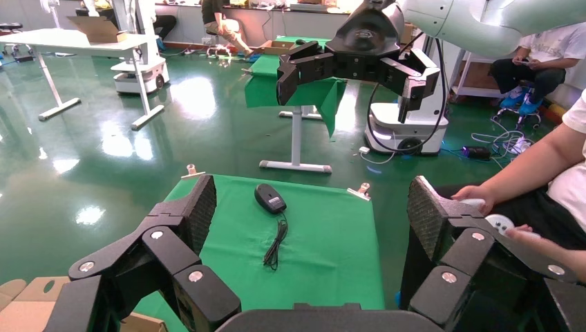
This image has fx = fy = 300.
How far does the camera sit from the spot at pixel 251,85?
1.81 metres, roughly.
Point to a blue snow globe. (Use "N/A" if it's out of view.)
N/A
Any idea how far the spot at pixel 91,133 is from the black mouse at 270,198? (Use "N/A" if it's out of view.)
~2.84 metres
